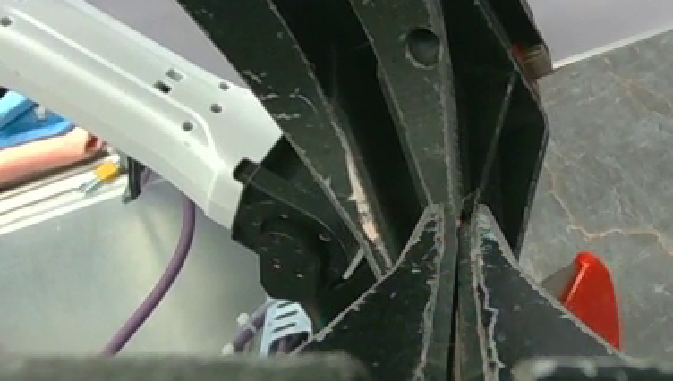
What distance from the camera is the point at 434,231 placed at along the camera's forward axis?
126 mm

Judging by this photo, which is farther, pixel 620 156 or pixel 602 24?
pixel 602 24

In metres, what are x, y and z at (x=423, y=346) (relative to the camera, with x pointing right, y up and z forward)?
(0.009, -0.016, 0.082)

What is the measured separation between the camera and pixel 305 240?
406 mm

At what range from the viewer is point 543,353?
7.8 centimetres

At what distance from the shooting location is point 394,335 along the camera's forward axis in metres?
0.09

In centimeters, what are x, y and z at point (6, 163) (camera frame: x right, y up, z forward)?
(-35.1, 3.2, 90.8)

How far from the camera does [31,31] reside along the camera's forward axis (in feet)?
1.40

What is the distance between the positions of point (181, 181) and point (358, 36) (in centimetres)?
26.2

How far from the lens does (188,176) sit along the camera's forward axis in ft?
1.40

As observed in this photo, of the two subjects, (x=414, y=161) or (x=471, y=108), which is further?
(x=471, y=108)

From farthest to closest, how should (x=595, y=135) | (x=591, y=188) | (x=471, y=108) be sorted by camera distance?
(x=595, y=135), (x=591, y=188), (x=471, y=108)

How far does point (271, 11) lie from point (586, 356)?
12.7 cm

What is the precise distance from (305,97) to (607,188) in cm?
37.4

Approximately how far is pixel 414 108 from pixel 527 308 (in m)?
0.09

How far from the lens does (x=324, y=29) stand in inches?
7.35

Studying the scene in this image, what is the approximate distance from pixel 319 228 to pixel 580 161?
23.3 centimetres

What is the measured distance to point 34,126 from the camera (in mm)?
935

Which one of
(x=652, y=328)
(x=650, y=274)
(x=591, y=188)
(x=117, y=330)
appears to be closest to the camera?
(x=652, y=328)

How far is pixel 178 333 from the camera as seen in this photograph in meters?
0.59

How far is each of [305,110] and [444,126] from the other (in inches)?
1.39

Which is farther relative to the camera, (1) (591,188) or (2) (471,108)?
(1) (591,188)

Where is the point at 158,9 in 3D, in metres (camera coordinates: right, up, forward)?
(-0.158, 0.166, 0.729)
